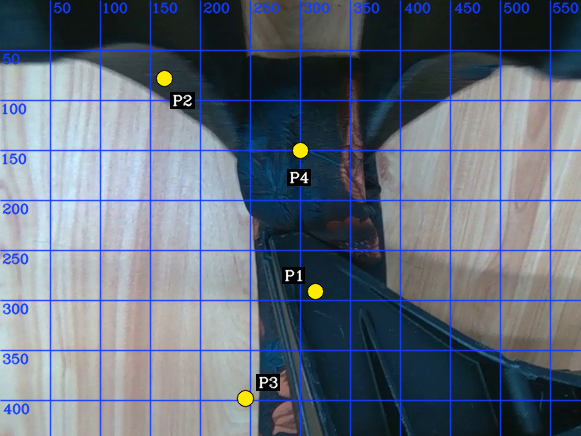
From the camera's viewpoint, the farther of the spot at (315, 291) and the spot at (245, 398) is the spot at (245, 398).
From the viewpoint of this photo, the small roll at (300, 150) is 11.7 centimetres away.
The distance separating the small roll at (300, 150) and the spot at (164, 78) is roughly 4.5 centimetres.
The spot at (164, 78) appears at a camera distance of 8.0 centimetres.
